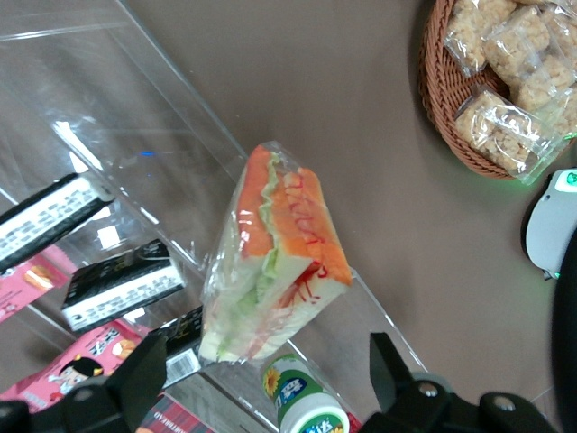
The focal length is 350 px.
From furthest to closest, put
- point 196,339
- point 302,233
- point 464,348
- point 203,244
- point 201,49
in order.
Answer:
point 464,348 → point 203,244 → point 201,49 → point 196,339 → point 302,233

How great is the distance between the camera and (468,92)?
42.9 centimetres

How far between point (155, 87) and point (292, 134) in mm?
148

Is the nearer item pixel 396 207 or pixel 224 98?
pixel 224 98

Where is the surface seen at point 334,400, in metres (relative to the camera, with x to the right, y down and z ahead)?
(0.034, 0.150, 0.281)

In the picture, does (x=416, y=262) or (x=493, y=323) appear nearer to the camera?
(x=416, y=262)

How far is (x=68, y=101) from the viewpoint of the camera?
0.314 metres

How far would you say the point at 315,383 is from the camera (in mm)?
295

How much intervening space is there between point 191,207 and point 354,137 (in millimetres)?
207

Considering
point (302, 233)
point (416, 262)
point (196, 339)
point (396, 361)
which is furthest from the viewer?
point (416, 262)

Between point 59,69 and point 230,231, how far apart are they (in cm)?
26.8

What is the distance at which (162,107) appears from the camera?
34.2cm

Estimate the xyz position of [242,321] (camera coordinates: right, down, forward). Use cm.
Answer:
(-2.6, 5.5, 18.1)

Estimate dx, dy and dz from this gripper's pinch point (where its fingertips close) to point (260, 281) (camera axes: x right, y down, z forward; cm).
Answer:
(-0.4, -2.5, -0.6)

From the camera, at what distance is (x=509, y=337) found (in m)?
0.595

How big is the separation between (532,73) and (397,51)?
15.2 cm

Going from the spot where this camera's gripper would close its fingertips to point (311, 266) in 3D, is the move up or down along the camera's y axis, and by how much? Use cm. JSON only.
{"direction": "up", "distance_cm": 3.3}

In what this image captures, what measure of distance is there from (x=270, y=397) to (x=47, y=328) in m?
0.236

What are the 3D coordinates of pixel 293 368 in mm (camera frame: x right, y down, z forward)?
(1, 140, 321)

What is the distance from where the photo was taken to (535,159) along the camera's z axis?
407 millimetres

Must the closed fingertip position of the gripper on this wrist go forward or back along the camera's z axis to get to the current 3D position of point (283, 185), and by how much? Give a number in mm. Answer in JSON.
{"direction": "forward", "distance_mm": 34}

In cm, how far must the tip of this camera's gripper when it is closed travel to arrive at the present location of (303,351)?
32.5

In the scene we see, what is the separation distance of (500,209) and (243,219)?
0.502 m

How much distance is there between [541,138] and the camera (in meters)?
0.397

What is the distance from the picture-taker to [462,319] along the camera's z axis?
0.547 metres

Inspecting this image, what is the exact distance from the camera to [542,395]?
26.19 inches
